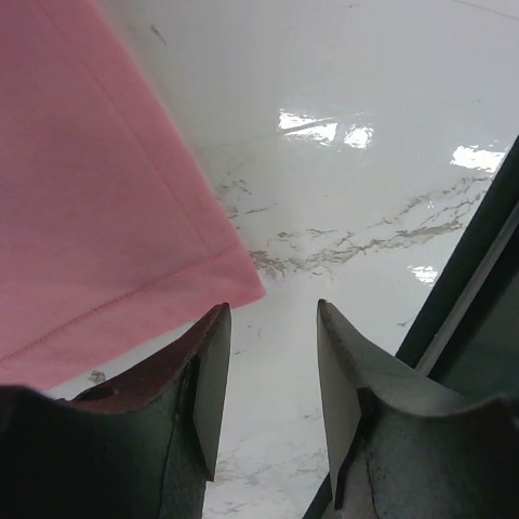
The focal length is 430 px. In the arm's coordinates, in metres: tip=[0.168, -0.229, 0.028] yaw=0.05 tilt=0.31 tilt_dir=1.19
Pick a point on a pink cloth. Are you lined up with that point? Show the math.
Pink cloth: pixel (79, 235)
Where the gripper would land: (264, 278)
Gap right in the picture ≈ -0.063 m
Gap up in the picture ≈ 0.027 m
Picture right, in the arm's axes = (cos(yaw), sin(yaw)) = (cos(0.05), sin(0.05)) = (0.999, 0.050)
Picture up, in the arm's axes = (-sin(yaw), cos(yaw)) = (-0.050, 0.999)
Move = gap right × picture right + gap up × picture up = -0.063 × (0.999, 0.050) + 0.027 × (-0.050, 0.999) = (-0.064, 0.024) m
Goal = tip + move = (0.168, -0.229) + (-0.064, 0.024) = (0.104, -0.205) m
Distance to move = √((-0.064)² + 0.024²) = 0.068 m
Lined up (within 0.02 m)? 0.068 ≥ 0.02, so no
